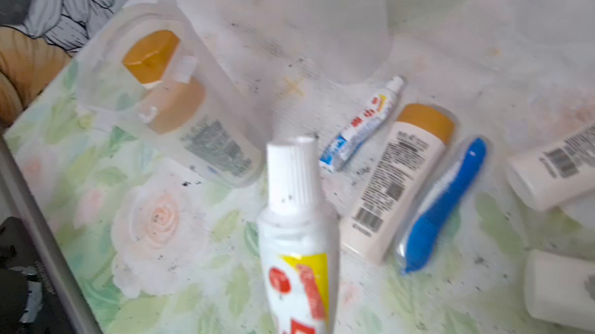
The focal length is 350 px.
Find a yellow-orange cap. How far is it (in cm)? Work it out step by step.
Location: (418, 114)
Edges: (403, 108), (452, 133)
Size in the image = √((452 − 403)² + (133 − 108)²) = 55 px
True size ≈ 3.9 cm
Depth = focal length × true size / size in the image = 350 × 3.9 / 55 = 24.8 cm
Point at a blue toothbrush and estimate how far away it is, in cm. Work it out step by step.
Location: (428, 225)
Edges: (403, 273), (480, 137)
Size in the image = √((480 − 403)² + (273 − 137)²) = 156 px
True size ≈ 10.5 cm
Depth = focal length × true size / size in the image = 350 × 10.5 / 156 = 23.6 cm
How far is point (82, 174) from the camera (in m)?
0.38
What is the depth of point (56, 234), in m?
0.36
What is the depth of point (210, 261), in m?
0.29
